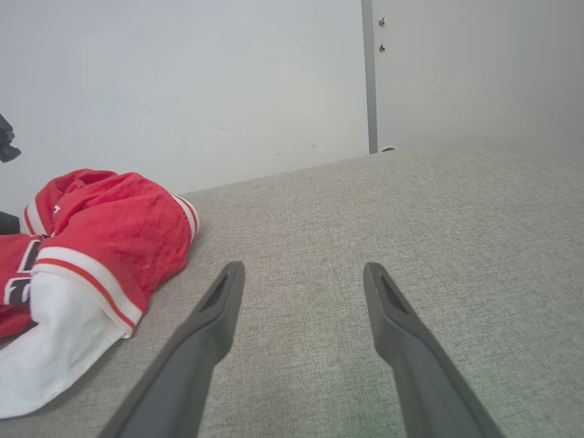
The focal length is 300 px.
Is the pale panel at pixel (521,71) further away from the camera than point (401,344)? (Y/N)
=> Y.
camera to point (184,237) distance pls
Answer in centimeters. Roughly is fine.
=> 23 cm.
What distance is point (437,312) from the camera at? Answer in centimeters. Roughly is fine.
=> 16 cm.
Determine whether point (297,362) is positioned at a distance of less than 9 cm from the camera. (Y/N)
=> N.
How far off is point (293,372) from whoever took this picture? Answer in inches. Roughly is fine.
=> 6 in.
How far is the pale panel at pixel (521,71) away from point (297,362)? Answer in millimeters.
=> 699 mm.
